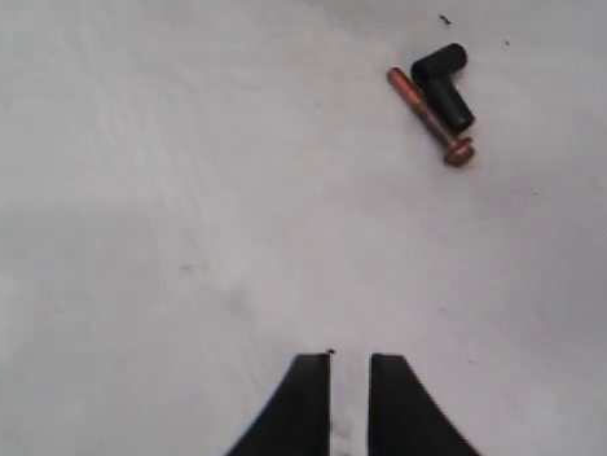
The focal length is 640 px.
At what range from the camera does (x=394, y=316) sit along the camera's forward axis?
331mm

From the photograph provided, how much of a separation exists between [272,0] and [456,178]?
174 mm

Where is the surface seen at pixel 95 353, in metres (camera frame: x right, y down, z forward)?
(-0.091, 0.055, 0.288)

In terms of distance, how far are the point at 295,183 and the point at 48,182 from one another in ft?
0.42

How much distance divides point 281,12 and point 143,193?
0.17 metres

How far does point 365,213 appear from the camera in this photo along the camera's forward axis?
1.198 ft

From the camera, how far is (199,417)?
0.28 metres

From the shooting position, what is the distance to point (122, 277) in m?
0.31

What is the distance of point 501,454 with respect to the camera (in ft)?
1.00

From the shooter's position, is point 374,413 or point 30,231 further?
point 30,231

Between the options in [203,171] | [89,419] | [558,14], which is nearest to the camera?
[89,419]

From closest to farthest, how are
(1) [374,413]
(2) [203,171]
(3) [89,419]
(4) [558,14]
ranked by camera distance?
(1) [374,413]
(3) [89,419]
(2) [203,171]
(4) [558,14]

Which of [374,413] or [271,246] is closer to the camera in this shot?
[374,413]

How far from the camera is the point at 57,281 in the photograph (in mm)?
302

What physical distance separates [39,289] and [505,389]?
23.0 centimetres

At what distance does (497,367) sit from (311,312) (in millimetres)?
102

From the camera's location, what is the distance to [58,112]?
1.161ft

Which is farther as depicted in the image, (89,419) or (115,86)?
(115,86)

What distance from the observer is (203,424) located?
281 mm

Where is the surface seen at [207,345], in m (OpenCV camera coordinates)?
(-0.044, 0.055, 0.301)

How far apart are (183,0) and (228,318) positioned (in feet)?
0.73

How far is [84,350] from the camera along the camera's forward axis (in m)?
0.29

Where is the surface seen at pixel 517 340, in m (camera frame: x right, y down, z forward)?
(0.116, 0.061, 0.341)
